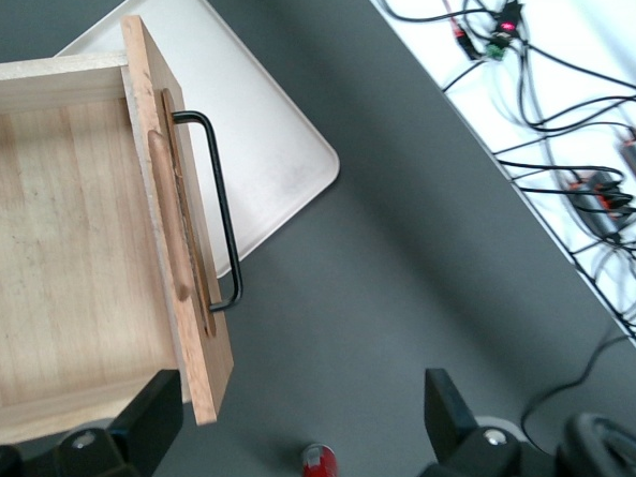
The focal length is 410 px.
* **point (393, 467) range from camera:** 622 mm
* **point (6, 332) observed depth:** 375 mm
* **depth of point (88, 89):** 353 mm
